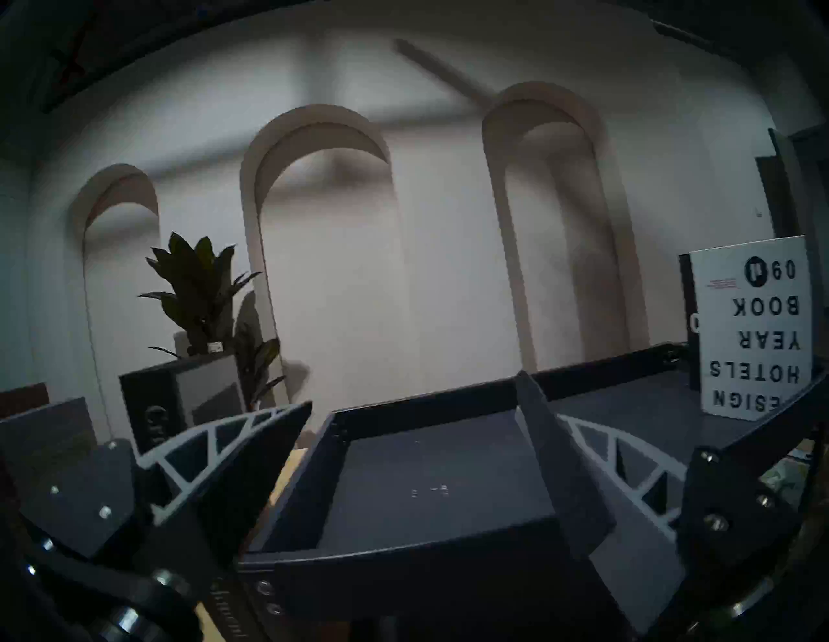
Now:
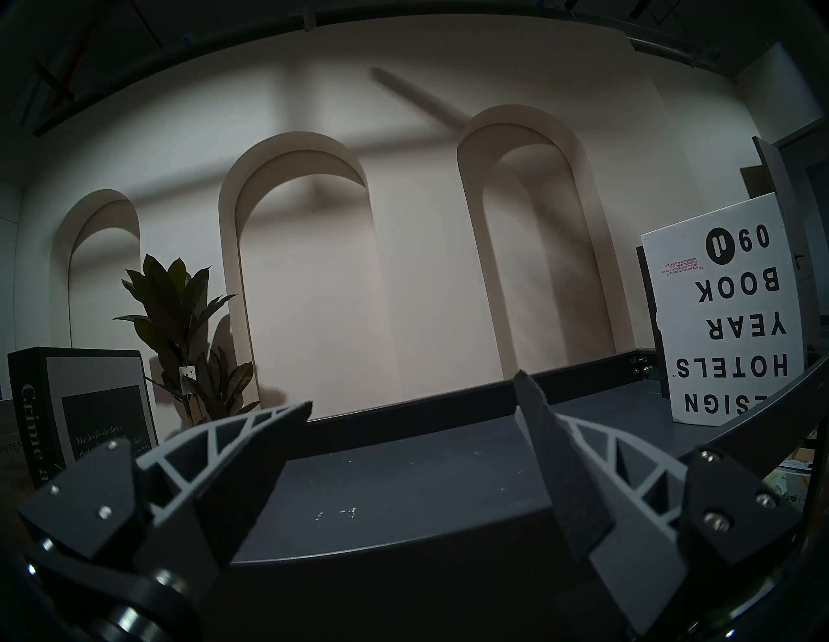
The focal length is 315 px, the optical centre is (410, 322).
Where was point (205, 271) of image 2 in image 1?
[231, 248]
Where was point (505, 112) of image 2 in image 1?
[531, 89]
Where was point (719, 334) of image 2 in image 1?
[747, 344]
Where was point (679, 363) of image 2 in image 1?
[712, 364]
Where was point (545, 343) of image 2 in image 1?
[561, 325]
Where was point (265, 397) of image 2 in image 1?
[289, 372]
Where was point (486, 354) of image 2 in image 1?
[504, 336]
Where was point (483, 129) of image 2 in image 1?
[507, 106]
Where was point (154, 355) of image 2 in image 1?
[181, 331]
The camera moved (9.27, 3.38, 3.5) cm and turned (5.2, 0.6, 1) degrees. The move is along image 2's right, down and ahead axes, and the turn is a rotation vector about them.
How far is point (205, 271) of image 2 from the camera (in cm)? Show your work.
Match in image 1: (231, 248)
Lens distortion: too large to triangulate
Depth ≈ 130.8 cm
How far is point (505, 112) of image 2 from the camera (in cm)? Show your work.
Match in image 1: (531, 89)
Lens distortion: too large to triangulate
Depth ≈ 174.6 cm
